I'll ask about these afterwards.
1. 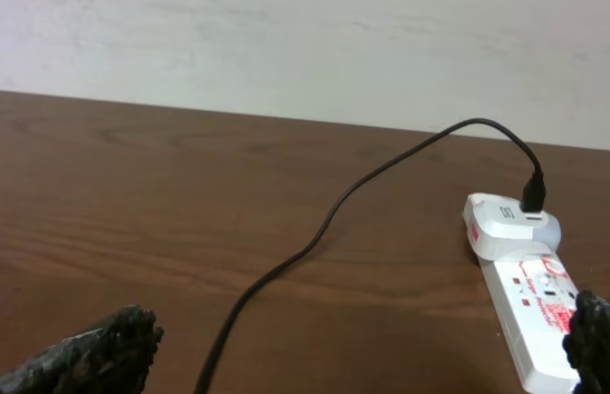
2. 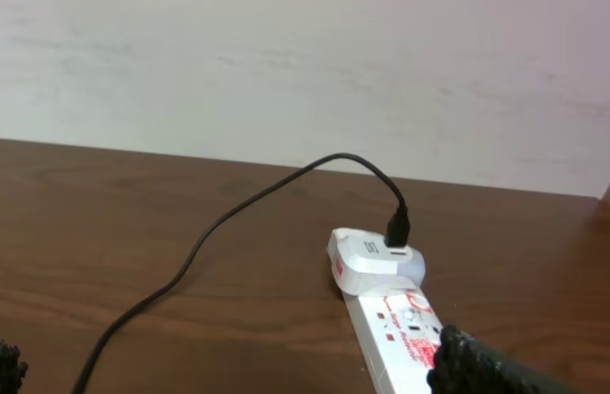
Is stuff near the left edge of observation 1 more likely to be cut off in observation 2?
Yes.
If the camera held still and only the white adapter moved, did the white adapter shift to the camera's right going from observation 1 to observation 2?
No.
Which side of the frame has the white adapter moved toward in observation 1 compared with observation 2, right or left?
Right.
